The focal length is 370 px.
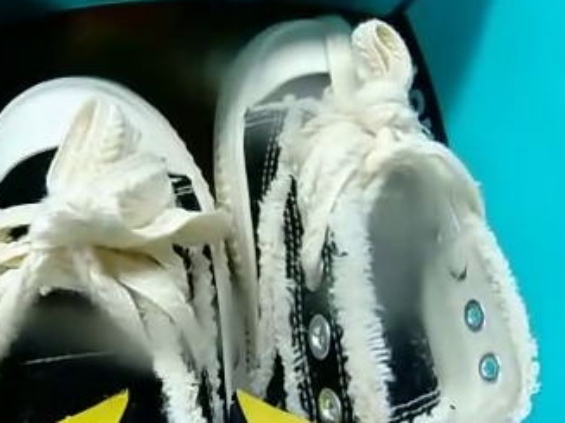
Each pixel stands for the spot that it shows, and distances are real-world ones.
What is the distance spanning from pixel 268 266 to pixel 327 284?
26 mm

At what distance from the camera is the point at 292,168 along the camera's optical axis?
0.113 metres

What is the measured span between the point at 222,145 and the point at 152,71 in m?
0.061

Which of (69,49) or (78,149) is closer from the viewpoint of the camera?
(78,149)

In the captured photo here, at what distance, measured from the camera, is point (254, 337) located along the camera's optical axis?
11.5 centimetres

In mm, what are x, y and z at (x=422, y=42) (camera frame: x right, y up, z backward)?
(91, 104, -196)

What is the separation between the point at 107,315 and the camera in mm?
75

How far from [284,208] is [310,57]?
67 mm

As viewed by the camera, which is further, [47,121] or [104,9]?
[104,9]

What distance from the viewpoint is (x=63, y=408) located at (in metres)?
0.075

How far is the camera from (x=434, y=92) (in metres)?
0.193

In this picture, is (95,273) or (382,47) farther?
(382,47)

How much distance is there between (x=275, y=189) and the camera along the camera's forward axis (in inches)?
4.63

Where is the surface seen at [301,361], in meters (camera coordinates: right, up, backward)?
(0.007, -0.041, -0.096)

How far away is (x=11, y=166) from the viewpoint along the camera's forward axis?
97 mm

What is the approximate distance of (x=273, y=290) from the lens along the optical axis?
0.108m

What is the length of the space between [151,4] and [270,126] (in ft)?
0.397

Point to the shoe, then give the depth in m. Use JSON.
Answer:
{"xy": [82, 254], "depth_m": 0.073}
